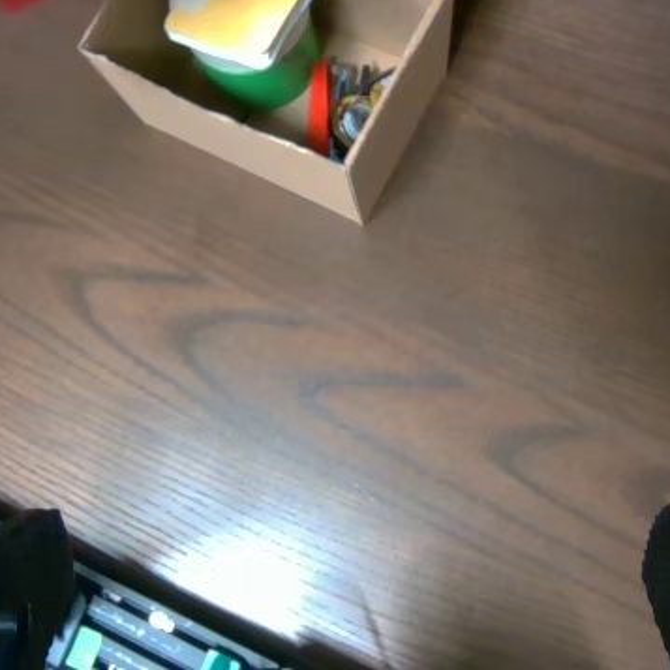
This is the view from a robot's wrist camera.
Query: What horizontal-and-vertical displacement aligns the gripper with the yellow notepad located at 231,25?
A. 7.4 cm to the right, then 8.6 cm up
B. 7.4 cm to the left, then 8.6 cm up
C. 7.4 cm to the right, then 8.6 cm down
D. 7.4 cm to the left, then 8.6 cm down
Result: B
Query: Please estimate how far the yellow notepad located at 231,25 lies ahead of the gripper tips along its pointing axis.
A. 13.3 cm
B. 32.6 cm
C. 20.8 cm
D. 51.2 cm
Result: B
